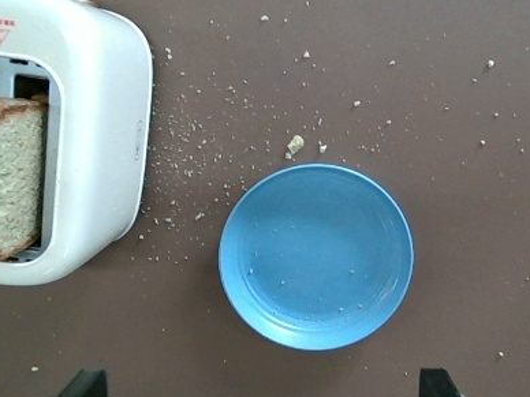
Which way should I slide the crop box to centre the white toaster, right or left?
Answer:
Left.
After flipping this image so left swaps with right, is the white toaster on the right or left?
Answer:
Right.
